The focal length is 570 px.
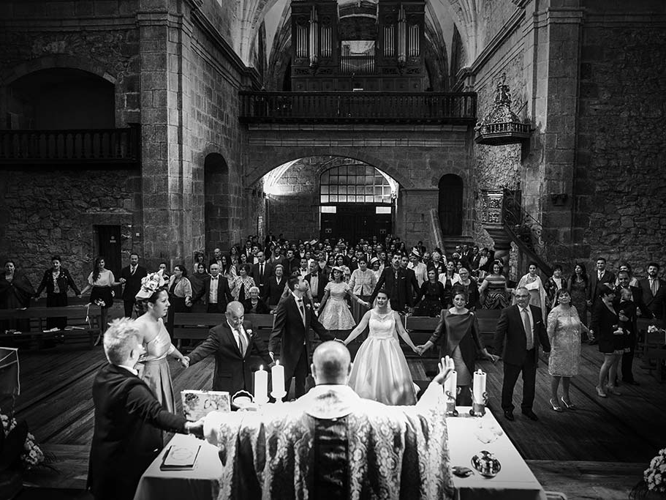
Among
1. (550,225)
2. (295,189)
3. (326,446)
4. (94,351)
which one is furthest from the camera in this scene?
(295,189)

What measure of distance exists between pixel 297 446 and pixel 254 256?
10.9 meters

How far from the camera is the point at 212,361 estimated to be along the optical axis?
8.61m

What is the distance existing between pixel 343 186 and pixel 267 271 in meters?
15.3

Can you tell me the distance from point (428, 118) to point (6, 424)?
1620cm

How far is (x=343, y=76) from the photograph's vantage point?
20422mm

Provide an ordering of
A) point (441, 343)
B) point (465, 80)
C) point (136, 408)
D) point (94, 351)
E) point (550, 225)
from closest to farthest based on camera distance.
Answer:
point (136, 408)
point (441, 343)
point (94, 351)
point (550, 225)
point (465, 80)

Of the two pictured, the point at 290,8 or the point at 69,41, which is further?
the point at 290,8

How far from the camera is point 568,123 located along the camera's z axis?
1198 centimetres

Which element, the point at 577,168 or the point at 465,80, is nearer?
the point at 577,168

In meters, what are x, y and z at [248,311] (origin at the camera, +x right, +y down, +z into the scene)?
(-1.45, 1.05, 9.67)

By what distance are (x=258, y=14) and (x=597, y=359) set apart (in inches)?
592

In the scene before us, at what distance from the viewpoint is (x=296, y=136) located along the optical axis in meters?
19.1

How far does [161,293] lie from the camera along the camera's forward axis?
4.88 metres

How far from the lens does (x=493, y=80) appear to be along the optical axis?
1657 centimetres

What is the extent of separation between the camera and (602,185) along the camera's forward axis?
1225cm

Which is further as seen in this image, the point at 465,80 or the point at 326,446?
the point at 465,80

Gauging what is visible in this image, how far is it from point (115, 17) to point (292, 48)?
9.23 metres

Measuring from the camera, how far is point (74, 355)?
29.3 feet

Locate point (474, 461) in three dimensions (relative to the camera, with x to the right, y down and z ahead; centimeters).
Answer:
(82, 123, 331)

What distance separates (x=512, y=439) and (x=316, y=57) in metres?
17.4

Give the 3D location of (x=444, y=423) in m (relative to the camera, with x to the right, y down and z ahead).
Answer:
(0.58, 0.90, 2.96)

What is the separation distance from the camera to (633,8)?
468 inches
